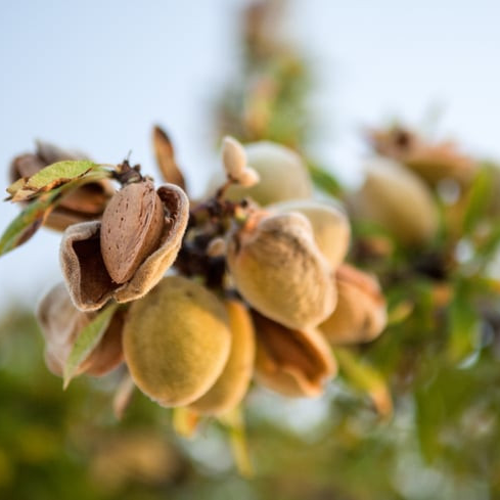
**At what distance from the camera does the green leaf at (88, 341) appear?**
About 33.1 cm.

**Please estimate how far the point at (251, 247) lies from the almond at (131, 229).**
About 4.6 cm.

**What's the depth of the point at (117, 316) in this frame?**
About 34.5 cm.

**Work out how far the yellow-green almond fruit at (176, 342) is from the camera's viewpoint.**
About 32.9 cm.

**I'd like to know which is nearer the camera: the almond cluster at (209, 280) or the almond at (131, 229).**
The almond.

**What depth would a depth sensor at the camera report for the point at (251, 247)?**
About 33.5 cm.

